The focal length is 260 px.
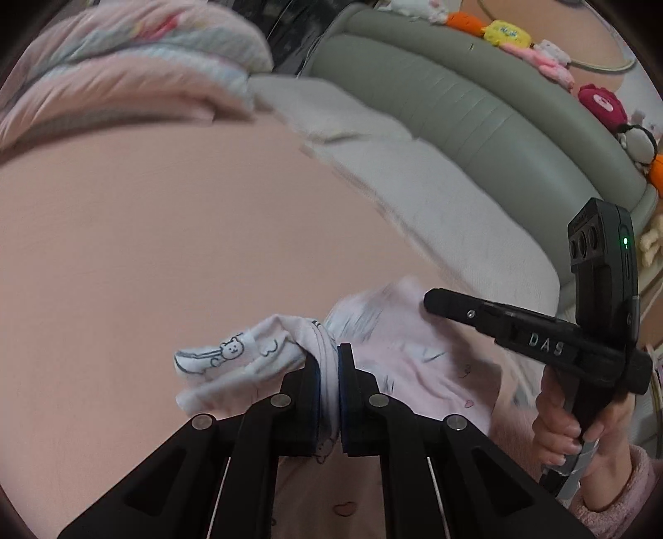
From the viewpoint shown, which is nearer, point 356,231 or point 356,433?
point 356,433

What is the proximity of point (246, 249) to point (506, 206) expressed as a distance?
747 millimetres

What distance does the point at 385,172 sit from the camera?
0.485 m

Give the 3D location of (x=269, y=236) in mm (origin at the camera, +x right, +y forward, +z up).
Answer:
(-71, 299, 56)

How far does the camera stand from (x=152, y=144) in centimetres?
33.1

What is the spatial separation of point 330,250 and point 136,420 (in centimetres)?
28.2

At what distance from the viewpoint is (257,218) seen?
1.020ft

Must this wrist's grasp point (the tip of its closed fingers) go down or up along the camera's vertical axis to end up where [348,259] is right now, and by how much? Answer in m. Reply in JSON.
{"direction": "up", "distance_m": 0.065}

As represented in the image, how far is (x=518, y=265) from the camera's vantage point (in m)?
0.416

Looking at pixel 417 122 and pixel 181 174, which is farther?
pixel 417 122

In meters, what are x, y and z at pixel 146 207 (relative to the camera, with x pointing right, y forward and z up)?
(-0.228, 0.252, 0.096)

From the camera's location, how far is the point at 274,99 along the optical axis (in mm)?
615

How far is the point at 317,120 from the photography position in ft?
1.863

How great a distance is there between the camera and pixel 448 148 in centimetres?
69.2

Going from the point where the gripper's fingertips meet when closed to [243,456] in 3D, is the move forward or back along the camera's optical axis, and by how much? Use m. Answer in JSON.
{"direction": "back", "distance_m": 0.084}

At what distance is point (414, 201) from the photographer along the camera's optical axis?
0.447 m

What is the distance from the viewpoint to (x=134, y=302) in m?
0.186

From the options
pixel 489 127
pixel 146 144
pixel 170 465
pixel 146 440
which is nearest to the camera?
pixel 170 465

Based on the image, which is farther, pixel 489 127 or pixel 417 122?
pixel 417 122

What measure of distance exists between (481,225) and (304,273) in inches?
15.93

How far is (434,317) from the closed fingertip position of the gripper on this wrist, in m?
0.067

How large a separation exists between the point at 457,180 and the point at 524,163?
0.285 meters

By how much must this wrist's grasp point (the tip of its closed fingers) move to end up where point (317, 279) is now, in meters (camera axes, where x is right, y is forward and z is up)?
(-0.012, 0.155, 0.039)

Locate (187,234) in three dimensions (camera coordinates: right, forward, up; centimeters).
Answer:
(-15.9, 25.5, 5.6)

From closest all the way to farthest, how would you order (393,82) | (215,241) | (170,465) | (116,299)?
1. (170,465)
2. (116,299)
3. (215,241)
4. (393,82)

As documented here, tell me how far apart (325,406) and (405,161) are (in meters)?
0.586

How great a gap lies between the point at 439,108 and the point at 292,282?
81.9cm
